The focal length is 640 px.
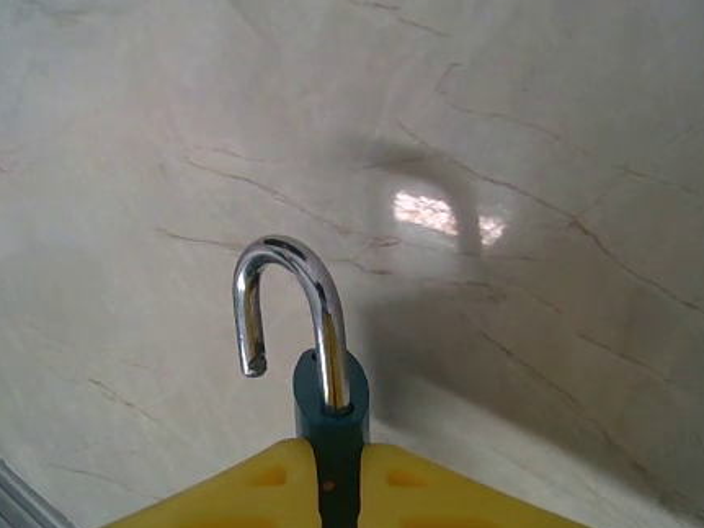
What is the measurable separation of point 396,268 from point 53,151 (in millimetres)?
99

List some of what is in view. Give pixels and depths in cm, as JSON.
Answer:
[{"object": "padlock", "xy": [330, 407], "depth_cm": 9.0}]

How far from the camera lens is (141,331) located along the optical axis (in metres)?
0.161

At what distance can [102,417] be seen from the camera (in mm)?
197

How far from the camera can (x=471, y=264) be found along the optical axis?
0.095m

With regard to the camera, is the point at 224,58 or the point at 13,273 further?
the point at 13,273

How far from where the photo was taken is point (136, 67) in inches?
4.83

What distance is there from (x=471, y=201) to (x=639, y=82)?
27mm

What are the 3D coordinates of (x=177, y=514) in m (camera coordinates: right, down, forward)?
(-0.019, 0.028, 0.072)

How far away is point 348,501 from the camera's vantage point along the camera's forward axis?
94mm

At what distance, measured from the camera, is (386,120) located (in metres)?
0.093

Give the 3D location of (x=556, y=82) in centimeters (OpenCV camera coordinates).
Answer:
(2.5, -2.2, 7.7)

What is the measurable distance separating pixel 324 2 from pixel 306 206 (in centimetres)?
3.4

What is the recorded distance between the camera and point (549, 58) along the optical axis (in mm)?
76

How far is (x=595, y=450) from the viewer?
0.311 ft

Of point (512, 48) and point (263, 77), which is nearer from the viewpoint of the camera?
point (512, 48)
